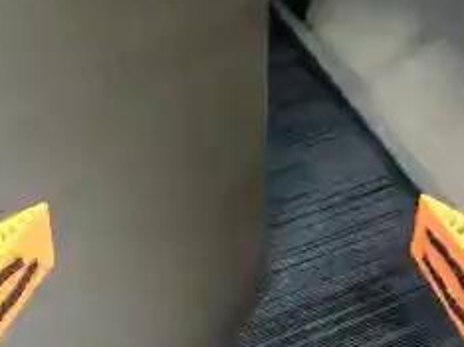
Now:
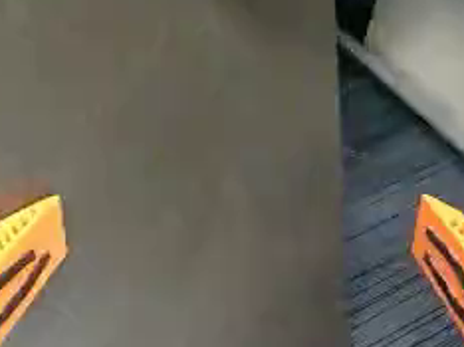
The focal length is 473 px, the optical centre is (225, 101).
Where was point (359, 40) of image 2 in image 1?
[300, 17]
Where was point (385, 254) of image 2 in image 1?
[283, 194]
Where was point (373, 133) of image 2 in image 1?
[293, 98]
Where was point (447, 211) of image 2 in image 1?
on the gripper
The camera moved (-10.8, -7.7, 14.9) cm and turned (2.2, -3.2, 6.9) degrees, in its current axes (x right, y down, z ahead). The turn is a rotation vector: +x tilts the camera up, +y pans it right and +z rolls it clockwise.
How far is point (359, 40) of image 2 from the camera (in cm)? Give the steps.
Same point in image 1: (300, 17)
Lens distortion: small
Without the rotation = (300, 17) rotated by (-2.2, 3.2, -6.9) degrees = (317, 25)
Parallax in x = 317 - 359 = -42 px
Pixels from centre = 317 - 225 = 92 px
Depth = (focal length · move right - pixels from centre · move ahead) / parallax = (473 · (-10.8) - 92 · 14.9) / (-42) = (-5108.4 - 1370.8) / (-42) = -6479.2 / (-42) = 154.3 cm
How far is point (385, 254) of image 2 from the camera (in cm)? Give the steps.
Same point in image 1: (283, 194)
Lens distortion: small
Without the rotation = (283, 194) rotated by (-2.2, 3.2, -6.9) degrees = (323, 205)
Parallax in x = 323 - 385 = -62 px
Pixels from centre = 323 - 225 = 98 px
Depth = (focal length · move right - pixels from centre · move ahead) / parallax = (473 · (-10.8) - 98 · 14.9) / (-62) = (-5108.4 - 1460.2) / (-62) = -6568.6 / (-62) = 105.9 cm
